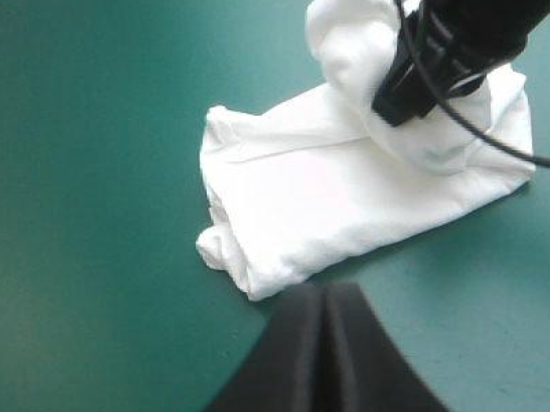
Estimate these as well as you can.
the surface at (39, 263) depth value: 53.7 cm
depth to the T-shirt at (314, 201): 49.9 cm
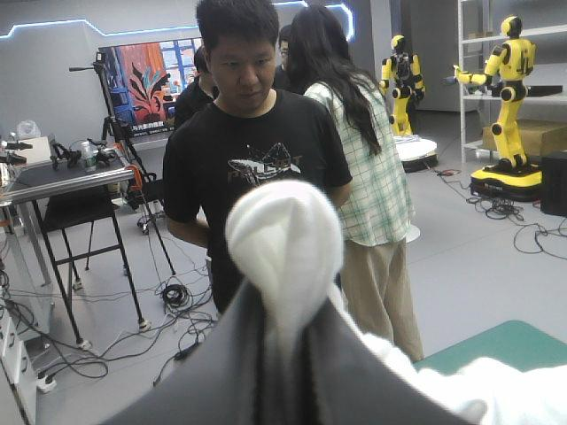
the surface at (555, 267) depth value: 282.2 cm
depth to the surface at (187, 319): 277.0 cm
